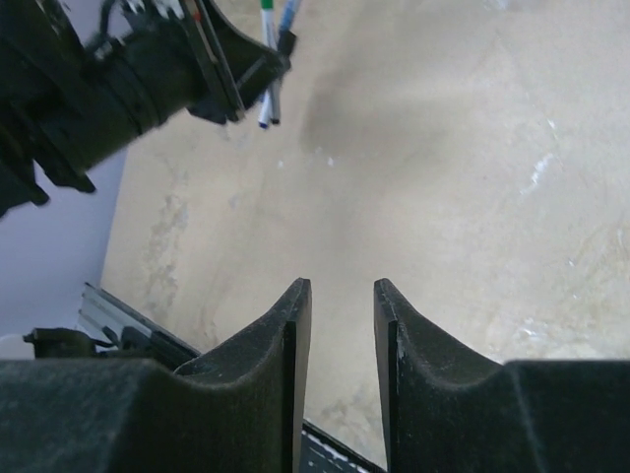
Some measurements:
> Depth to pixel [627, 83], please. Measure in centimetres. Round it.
About 23 cm.
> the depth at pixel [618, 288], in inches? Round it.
Pixel [618, 288] sits about 9 in away.
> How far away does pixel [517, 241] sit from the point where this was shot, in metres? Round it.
Its depth is about 0.27 m.
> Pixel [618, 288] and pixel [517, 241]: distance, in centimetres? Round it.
Around 6 cm.
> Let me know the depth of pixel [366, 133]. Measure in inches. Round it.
The camera is 15 in from pixel [366, 133].
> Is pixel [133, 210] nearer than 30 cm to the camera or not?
nope
